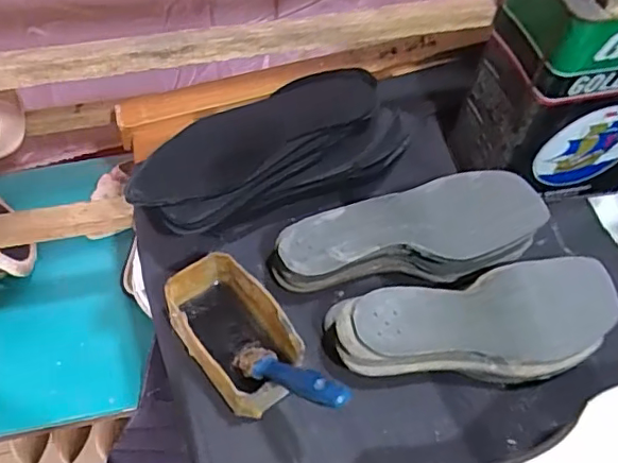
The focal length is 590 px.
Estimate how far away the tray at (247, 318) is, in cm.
51.9
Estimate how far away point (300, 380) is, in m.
0.442
